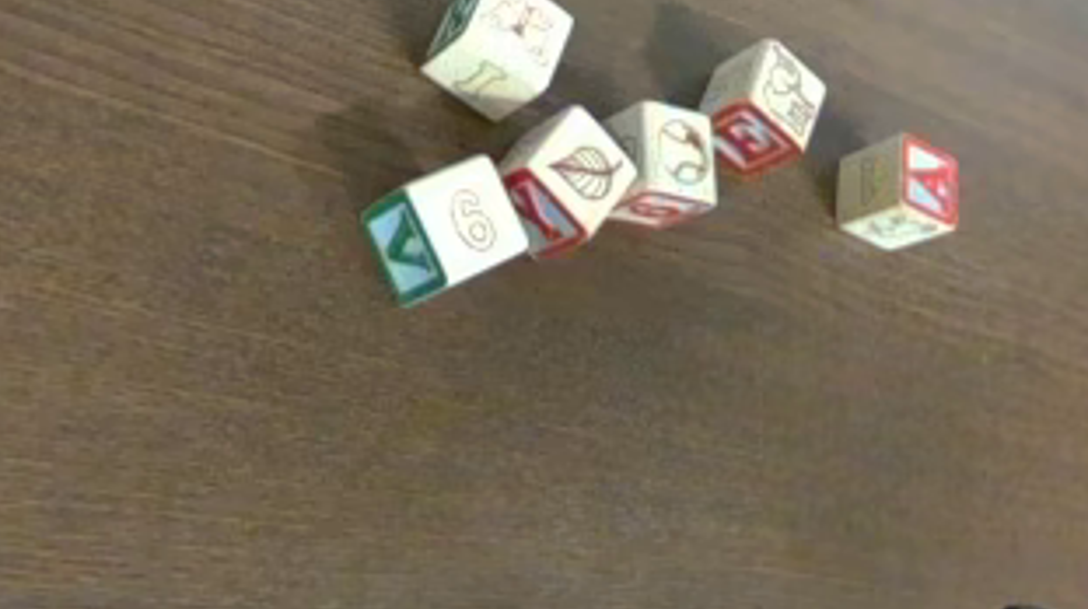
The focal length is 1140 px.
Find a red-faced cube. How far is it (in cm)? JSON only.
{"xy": [764, 92], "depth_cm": 38.6}
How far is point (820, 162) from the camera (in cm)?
44.0
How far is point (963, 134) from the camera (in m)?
0.49
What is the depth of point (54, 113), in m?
0.30
